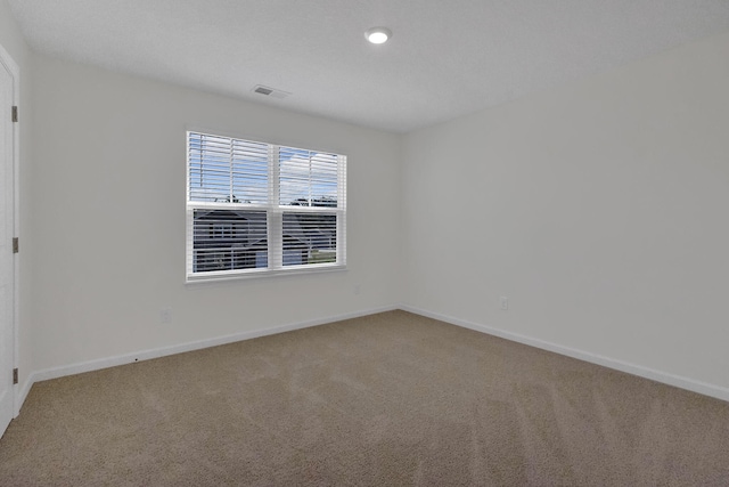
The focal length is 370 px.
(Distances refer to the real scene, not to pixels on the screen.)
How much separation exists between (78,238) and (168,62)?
5.22ft

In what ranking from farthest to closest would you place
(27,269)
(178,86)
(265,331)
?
(265,331) → (178,86) → (27,269)

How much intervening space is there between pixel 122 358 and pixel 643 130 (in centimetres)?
467

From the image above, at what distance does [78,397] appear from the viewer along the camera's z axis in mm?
2541

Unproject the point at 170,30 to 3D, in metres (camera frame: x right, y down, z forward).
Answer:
(-1.30, -1.43, 2.47)

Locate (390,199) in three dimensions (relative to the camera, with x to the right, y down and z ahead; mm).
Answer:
(356, -618, 5113)

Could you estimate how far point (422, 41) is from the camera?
2607 millimetres

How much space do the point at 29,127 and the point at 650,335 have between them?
495 cm

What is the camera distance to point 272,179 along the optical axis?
4047 millimetres

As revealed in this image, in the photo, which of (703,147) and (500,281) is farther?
(500,281)

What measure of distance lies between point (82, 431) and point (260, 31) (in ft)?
8.88

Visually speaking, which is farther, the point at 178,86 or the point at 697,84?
the point at 178,86

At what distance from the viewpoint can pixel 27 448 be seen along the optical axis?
195 centimetres

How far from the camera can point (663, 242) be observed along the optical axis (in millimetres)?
2812

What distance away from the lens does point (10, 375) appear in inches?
87.3

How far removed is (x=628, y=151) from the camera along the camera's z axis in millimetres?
2988

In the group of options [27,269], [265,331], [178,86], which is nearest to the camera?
[27,269]

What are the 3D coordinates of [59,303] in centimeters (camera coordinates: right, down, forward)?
(-240, 48, 289)

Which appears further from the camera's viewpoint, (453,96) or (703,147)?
(453,96)

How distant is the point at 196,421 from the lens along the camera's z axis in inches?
88.4

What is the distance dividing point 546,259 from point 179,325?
11.7 ft

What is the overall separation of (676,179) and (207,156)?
399 cm

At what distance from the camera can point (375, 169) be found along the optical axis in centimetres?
494
